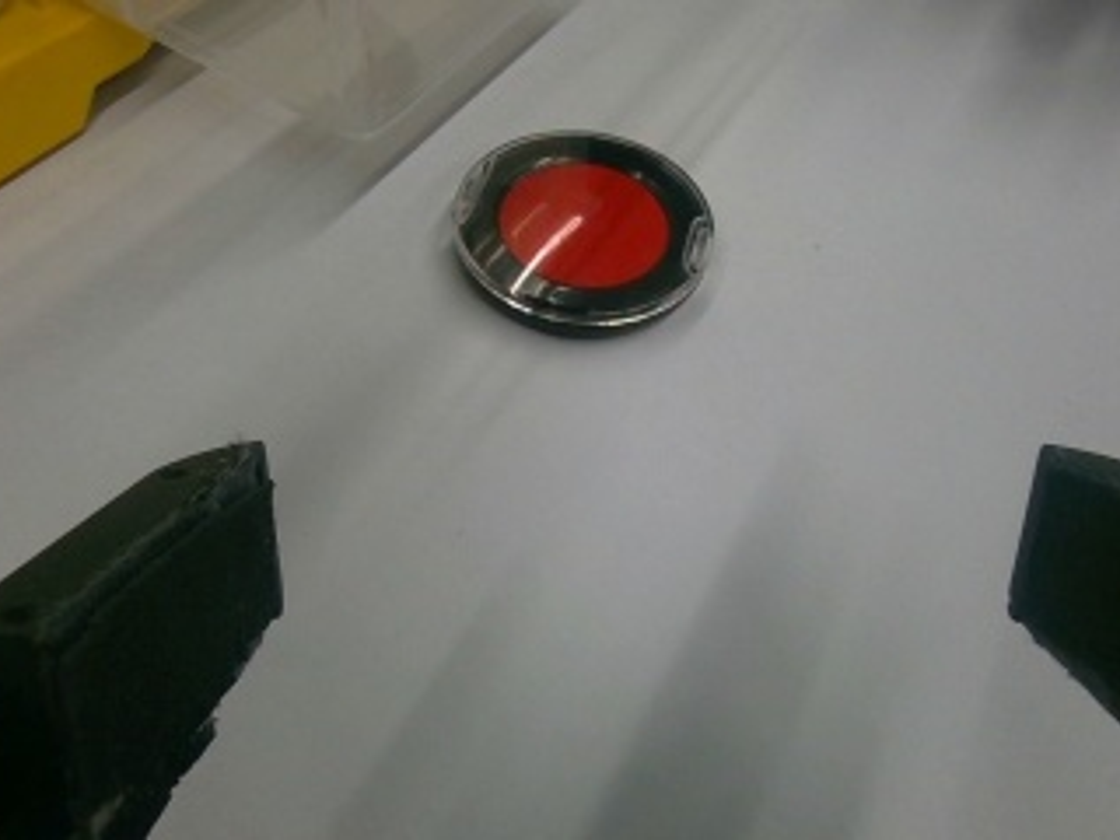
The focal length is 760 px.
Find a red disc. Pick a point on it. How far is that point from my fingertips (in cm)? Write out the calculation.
Where the fingertips would meet: at (646, 463), depth ≈ 11.2 cm
Red disc: at (586, 225), depth ≈ 18.4 cm
Forward = object depth - fingertip depth = 18.4 - 11.2 = 7.2 cm
Right of the fingertips ≈ -0.8 cm
Down from the fingertips ≈ -5.3 cm
Distance = sqrt(forward^2 + right^2 + down^2) = sqrt(7.2^2 + (-0.8)^2 + (-5.3)^2) = 9.0 cm
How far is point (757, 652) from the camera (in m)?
0.138
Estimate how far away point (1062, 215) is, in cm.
21.0
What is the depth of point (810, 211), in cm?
20.4
